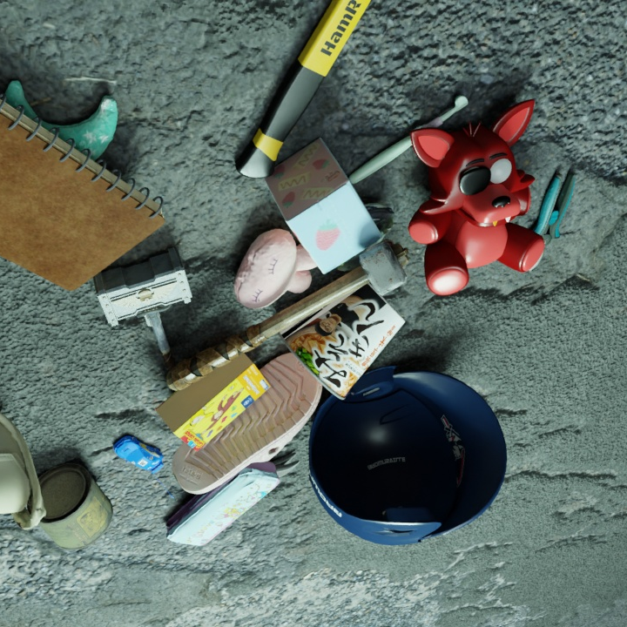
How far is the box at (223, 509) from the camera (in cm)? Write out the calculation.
Opposite edges: (172, 541), (273, 463)
Actual span parallel to the image plane: about 18.8 cm
Apparent span = sqrt((273 - 172)^2 + (541 - 463)^2) = 128 px
Focal length: about 800 px
Depth = focal length * actual span / apparent span = 800 * 18.8 / 128 = 117.5 cm
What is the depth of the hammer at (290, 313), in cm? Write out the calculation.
Opposite edges: (167, 383), (406, 251)
Actual span parallel to the image plane: about 31.4 cm
Apparent span = sqrt((406 - 167)^2 + (383 - 251)^2) = 273 px
Depth = focal length * actual span / apparent span = 800 * 31.4 / 273 = 92.0 cm
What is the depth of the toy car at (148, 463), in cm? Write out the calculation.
Opposite edges: (112, 447), (175, 496)
Actual span parallel to the image plane: about 10.7 cm
Apparent span = sqrt((175 - 112)^2 + (496 - 447)^2) = 80 px
Depth = focal length * actual span / apparent span = 800 * 10.7 / 80 = 107.0 cm
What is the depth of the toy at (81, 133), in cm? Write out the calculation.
Opposite edges: (10, 81), (109, 144)
Actual span parallel to the image plane: about 11.0 cm
Apparent span = sqrt((109 - 10)^2 + (144 - 81)^2) = 117 px
Depth = focal length * actual span / apparent span = 800 * 11.0 / 117 = 75.2 cm
